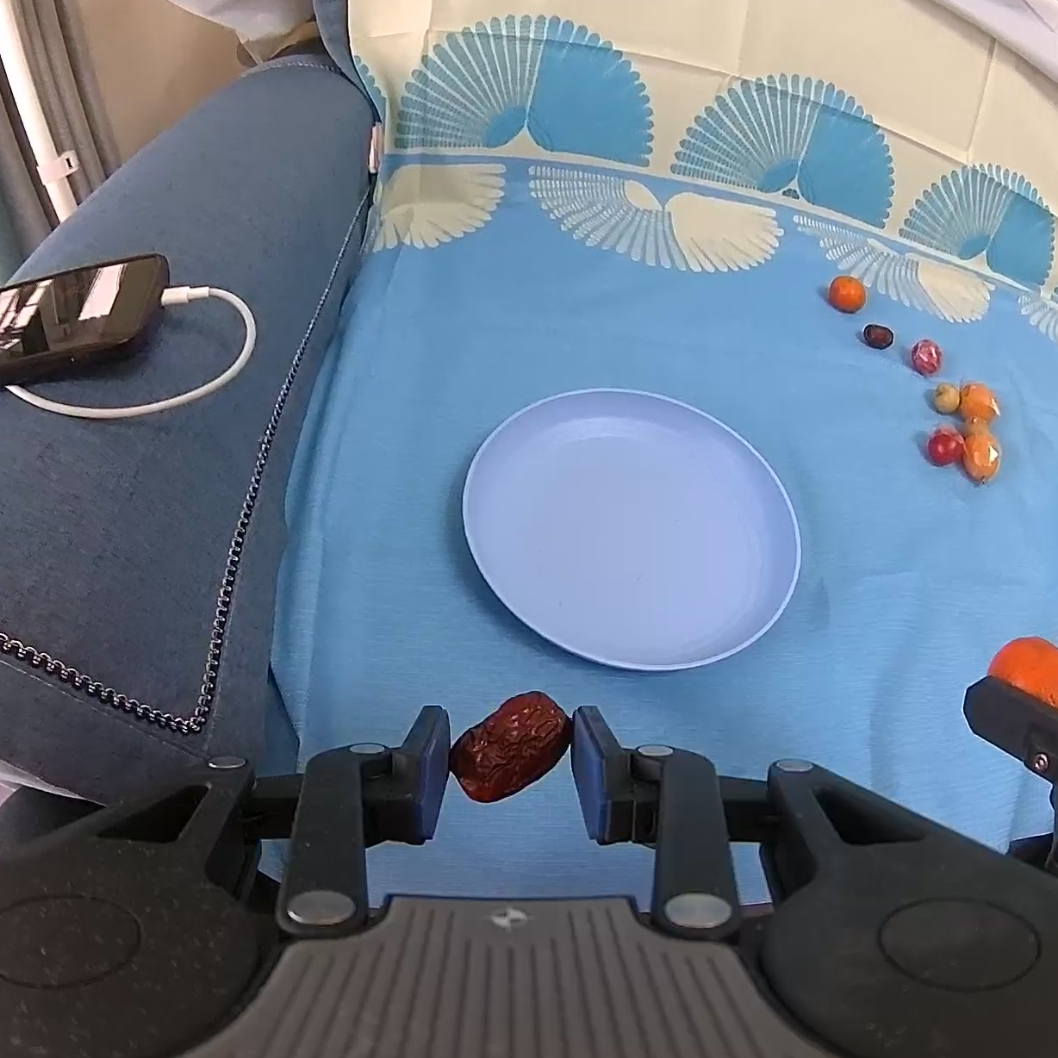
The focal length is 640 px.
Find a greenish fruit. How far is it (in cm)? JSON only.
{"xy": [943, 396], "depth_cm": 46.7}
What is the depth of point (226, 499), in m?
0.309
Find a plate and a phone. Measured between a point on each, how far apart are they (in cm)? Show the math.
Plate: pixel (631, 530), depth: about 38.7 cm
Phone: pixel (28, 332), depth: about 22.1 cm
Offset in the image plane: about 31.3 cm
Depth offset = 38.7 - 22.1 = 16.6 cm
Total distance = sqrt(offset in the image plane^2 + depth offset^2) = sqrt(31.3^2 + 16.6^2) = 35.4 cm
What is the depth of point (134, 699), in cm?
22.0
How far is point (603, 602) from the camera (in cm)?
36.0
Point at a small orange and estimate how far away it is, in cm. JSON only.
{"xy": [847, 293], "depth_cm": 52.3}
